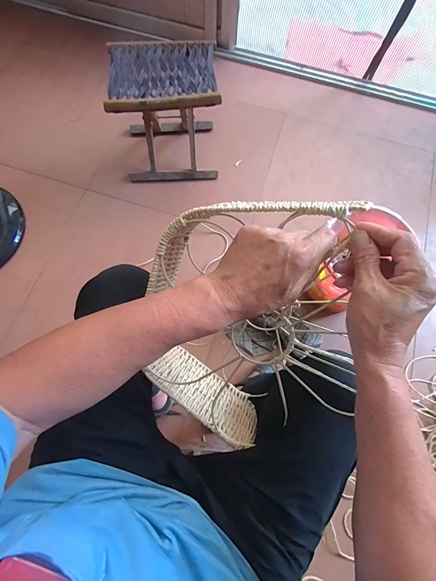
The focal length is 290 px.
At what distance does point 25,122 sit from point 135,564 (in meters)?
1.556

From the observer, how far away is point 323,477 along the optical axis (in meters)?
0.364

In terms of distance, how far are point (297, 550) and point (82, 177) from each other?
4.857 feet

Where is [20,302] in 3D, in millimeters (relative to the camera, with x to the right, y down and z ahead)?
(-613, 38, 911)

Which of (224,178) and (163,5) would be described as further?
(163,5)

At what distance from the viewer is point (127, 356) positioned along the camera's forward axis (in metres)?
0.286

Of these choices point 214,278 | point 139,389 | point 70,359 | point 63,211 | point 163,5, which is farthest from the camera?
point 163,5

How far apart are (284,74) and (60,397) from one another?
4.733 feet

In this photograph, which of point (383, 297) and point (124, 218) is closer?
point (383, 297)

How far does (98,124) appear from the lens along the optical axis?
49.74 inches

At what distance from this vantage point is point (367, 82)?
1.220 meters

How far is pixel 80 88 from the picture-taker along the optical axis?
3.996 feet

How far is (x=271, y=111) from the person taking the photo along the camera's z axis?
116.9 centimetres

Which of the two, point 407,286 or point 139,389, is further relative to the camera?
point 139,389

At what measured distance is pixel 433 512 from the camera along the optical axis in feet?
0.821

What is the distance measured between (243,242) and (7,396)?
0.847 ft

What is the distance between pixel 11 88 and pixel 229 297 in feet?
5.021

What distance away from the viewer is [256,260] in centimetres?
29.4

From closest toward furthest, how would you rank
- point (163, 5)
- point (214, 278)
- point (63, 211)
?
1. point (214, 278)
2. point (63, 211)
3. point (163, 5)

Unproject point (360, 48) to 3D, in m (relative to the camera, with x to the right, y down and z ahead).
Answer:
(0.682, -1.157, 1.406)

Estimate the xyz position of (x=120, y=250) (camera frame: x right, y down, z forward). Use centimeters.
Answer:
(-33.5, -13.9, 100.9)

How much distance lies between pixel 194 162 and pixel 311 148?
46.4 centimetres

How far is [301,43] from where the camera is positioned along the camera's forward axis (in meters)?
1.504
